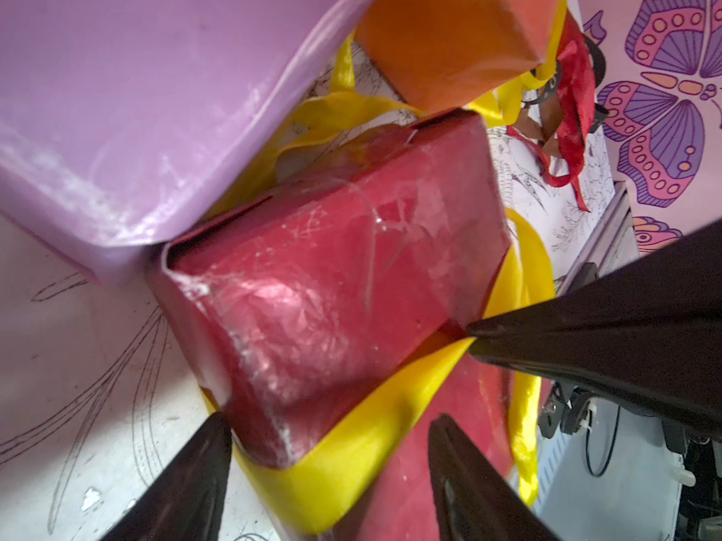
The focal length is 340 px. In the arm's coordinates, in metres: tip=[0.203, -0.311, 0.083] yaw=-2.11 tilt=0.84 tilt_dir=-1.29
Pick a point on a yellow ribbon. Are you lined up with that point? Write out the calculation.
Yellow ribbon: pixel (311, 493)
Going straight down, the gripper lands at: (333, 432)
Offset right in the image: about -0.011 m
Offset up in the image: about -0.009 m
Image right, in the arm's axes = (cos(yaw), sin(yaw)) = (cos(-2.11), sin(-2.11)) = (-0.513, -0.858)
Image up, in the arm's axes = (-sin(yaw), cos(yaw)) = (0.858, -0.513)
Move = offset right * image right + offset up * image up = -0.011 * (-0.513, -0.858) + (-0.009) * (0.858, -0.513) = (-0.002, 0.014) m
Target = tip + move = (0.203, -0.311) + (-0.002, 0.014) = (0.201, -0.297) m
Length of the move = sqrt((-0.002)^2 + 0.014^2) = 0.014 m
Lined up (within 0.02 m)? 0.014 < 0.02, so yes
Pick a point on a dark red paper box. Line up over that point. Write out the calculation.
Dark red paper box: pixel (341, 275)
Going straight down, the gripper lands at: (333, 432)
Offset right in the image: about -0.003 m
Offset up in the image: about 0.042 m
Image right, in the arm's axes = (cos(yaw), sin(yaw)) = (cos(-2.11), sin(-2.11)) = (-0.513, -0.858)
Image up, in the arm's axes = (-sin(yaw), cos(yaw)) = (0.858, -0.513)
Move = offset right * image right + offset up * image up = -0.003 * (-0.513, -0.858) + 0.042 * (0.858, -0.513) = (0.038, -0.019) m
Target = tip + move = (0.203, -0.311) + (0.038, -0.019) = (0.241, -0.330) m
Length of the move = sqrt(0.038^2 + (-0.019)^2) = 0.042 m
Lined up already (within 0.02 m)? 0.042 >= 0.02, so no
